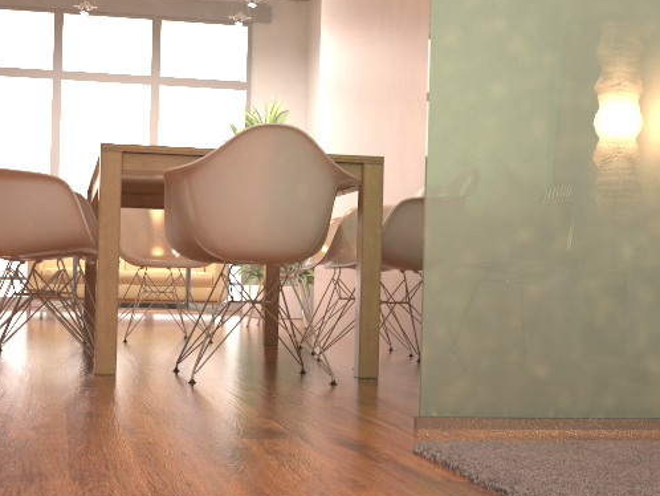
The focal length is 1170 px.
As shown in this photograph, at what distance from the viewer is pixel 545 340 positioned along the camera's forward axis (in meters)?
2.88

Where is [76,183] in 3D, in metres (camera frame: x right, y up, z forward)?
(-2.65, 0.67, 12.15)

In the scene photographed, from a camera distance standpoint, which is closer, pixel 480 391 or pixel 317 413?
pixel 480 391

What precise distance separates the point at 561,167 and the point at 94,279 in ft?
11.8

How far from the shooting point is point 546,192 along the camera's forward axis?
289 cm

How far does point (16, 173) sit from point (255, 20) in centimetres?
879

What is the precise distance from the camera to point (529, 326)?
2873mm

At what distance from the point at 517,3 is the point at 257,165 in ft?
4.08

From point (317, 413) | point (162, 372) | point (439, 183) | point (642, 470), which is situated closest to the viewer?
point (642, 470)

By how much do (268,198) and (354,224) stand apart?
141cm

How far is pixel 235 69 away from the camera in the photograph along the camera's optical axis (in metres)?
12.6

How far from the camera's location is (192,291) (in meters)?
10.5

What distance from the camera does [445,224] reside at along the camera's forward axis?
283cm

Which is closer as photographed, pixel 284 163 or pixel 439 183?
pixel 439 183

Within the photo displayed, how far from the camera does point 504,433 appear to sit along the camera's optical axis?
109 inches

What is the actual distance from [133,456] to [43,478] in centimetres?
29

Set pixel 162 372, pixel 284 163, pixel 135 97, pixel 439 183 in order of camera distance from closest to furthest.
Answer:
pixel 439 183 → pixel 284 163 → pixel 162 372 → pixel 135 97

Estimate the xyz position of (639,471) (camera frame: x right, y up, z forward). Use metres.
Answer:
(0.55, -0.40, 2.09)

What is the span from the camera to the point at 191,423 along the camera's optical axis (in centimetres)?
275

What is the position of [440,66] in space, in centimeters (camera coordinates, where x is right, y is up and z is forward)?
(27, 43, 284)

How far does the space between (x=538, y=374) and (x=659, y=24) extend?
3.04ft

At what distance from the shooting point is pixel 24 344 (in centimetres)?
575

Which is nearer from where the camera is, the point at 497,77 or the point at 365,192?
the point at 497,77
